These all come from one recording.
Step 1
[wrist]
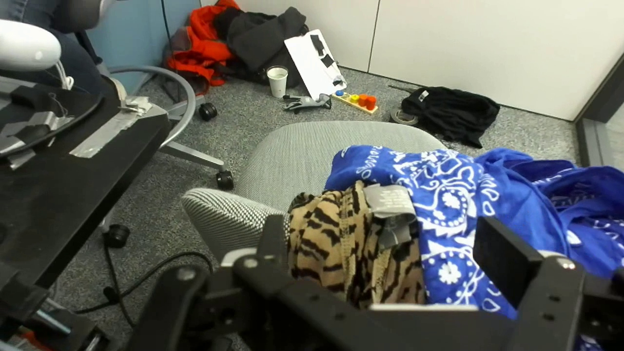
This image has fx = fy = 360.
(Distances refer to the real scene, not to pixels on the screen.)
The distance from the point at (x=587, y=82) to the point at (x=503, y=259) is 1.7 meters.
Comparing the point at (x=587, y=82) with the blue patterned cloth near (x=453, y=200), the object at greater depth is the point at (x=587, y=82).
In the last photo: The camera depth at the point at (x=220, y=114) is 1.6 meters.
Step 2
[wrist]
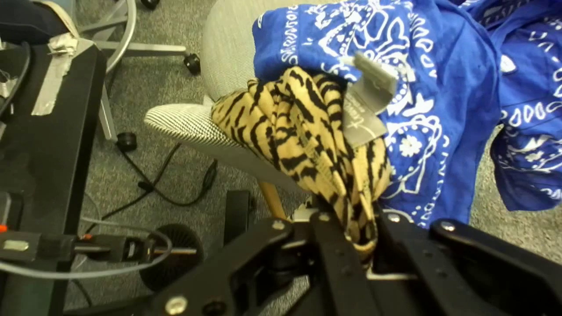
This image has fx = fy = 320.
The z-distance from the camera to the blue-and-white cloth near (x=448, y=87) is 0.2 meters.
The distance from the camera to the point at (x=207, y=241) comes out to 1.0 meters.
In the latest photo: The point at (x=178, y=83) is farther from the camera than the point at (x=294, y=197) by 0.2 meters.
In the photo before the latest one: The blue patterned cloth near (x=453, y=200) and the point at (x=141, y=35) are 1.6 meters apart.
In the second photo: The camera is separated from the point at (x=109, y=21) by 1.1 meters.
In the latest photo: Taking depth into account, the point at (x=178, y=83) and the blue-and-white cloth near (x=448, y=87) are 1.2 meters apart.
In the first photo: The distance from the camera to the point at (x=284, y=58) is 1.6 meters.
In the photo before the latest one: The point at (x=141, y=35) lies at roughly 1.5 meters from the camera.
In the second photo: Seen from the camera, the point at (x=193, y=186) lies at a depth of 1.1 meters.
